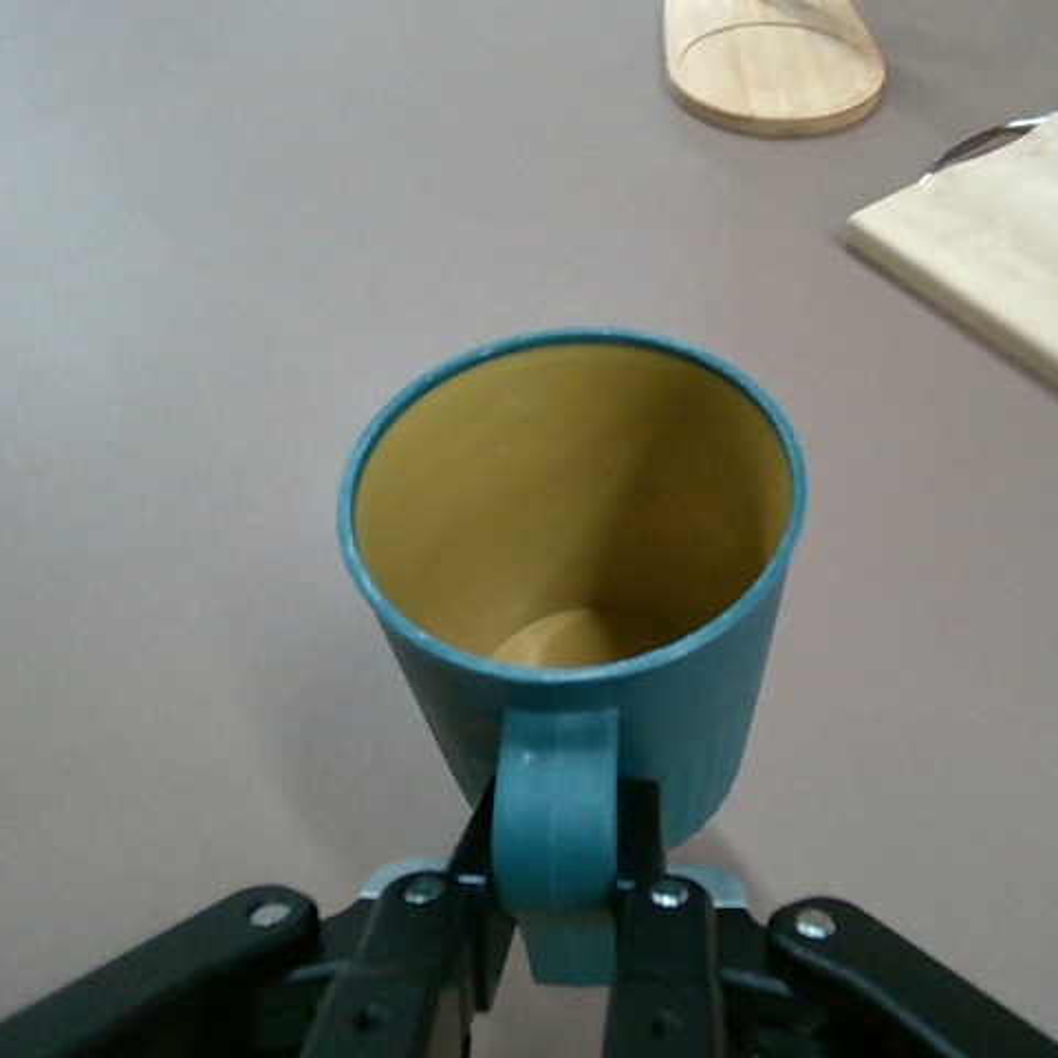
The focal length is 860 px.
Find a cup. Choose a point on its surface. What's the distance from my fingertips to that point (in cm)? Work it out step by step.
Where the fingertips would meet: pixel (570, 861), depth ≈ 16.4 cm
Cup: pixel (569, 508), depth ≈ 21.6 cm
Ahead = object depth - fingertip depth = 21.6 - 16.4 = 5.2 cm
Right of the fingertips ≈ -0.3 cm
Down from the fingertips ≈ -7.0 cm
Straight-line distance = √(ahead² + right² + down²) = √(5.2² + (-0.3)² + (-7.0)²) = 8.7 cm
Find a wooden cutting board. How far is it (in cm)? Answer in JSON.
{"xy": [986, 236], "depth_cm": 41.9}
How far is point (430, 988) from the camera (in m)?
0.091
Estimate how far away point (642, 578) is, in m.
0.232
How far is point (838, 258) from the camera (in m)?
0.437
